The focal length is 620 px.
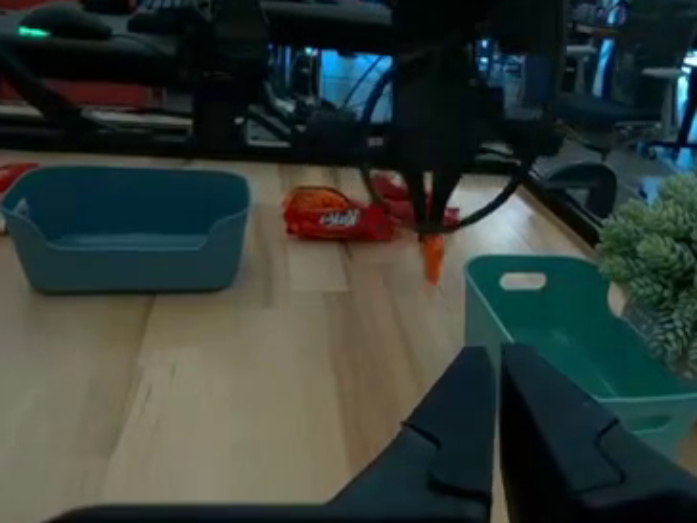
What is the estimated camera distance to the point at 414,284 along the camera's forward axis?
487 mm

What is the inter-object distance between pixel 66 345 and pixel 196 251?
96mm

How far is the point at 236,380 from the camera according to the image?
1.188ft

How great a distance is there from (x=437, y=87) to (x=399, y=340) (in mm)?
166

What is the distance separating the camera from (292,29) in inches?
40.53

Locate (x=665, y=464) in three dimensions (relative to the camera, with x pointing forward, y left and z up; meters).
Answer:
(0.061, -0.033, -0.021)

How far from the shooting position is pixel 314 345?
0.400m

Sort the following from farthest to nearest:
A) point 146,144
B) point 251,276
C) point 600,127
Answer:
point 600,127
point 146,144
point 251,276

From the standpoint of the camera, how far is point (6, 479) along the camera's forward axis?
28.9 centimetres

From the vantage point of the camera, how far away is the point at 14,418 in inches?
12.81

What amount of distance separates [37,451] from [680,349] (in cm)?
32.4

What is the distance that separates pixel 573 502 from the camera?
5.8cm

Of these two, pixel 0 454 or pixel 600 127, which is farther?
pixel 600 127

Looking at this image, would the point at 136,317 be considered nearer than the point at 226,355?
No

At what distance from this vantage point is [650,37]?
10.081ft

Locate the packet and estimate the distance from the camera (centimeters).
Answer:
(433,259), 50.5 centimeters

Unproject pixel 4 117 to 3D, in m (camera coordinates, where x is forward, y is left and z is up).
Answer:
(0.729, 0.374, 0.157)

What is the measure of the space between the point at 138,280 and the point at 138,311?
0.022 metres
